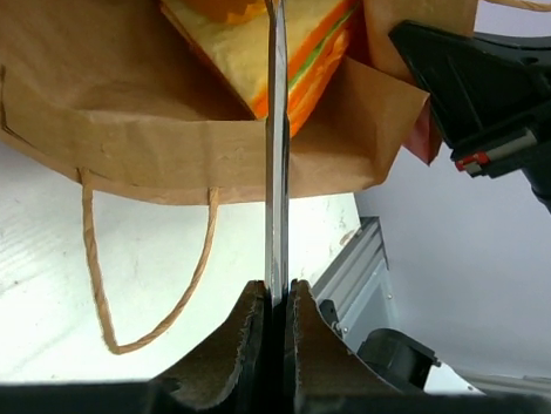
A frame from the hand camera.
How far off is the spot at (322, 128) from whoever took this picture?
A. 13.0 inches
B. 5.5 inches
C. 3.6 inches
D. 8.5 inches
A
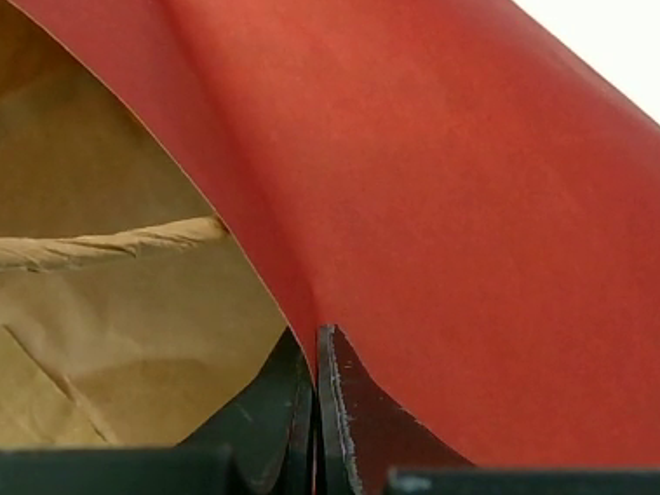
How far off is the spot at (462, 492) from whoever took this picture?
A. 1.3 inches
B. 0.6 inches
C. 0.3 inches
A
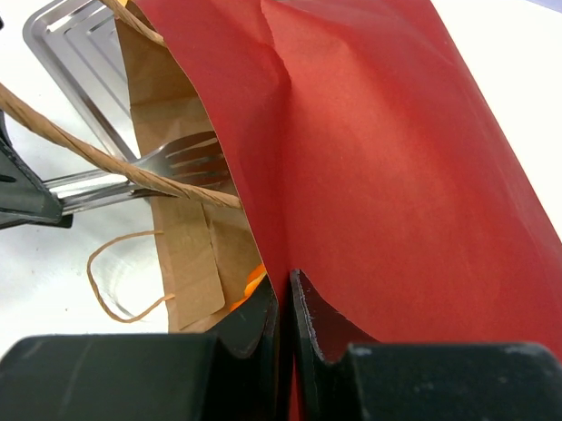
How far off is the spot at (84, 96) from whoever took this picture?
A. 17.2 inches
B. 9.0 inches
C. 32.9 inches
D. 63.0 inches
A
